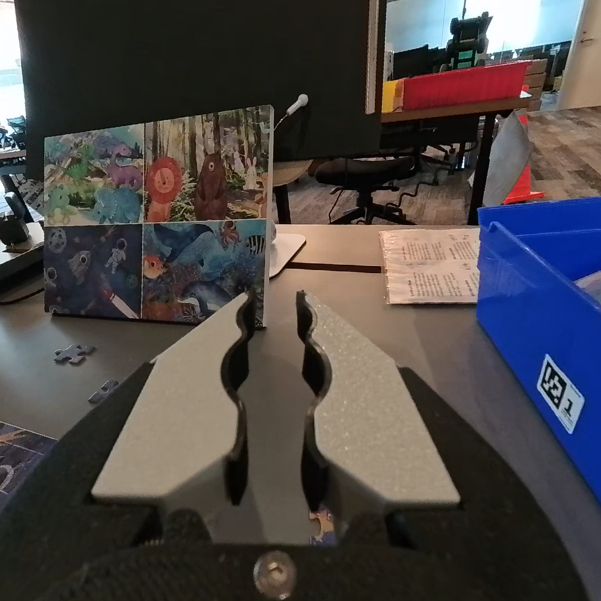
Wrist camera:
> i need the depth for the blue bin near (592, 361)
19.0 cm.
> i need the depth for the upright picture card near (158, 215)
40.0 cm.
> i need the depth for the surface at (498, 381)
28.2 cm.
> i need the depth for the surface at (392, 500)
6.2 cm.
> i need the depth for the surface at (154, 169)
40.2 cm.
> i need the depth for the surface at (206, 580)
4.6 cm.
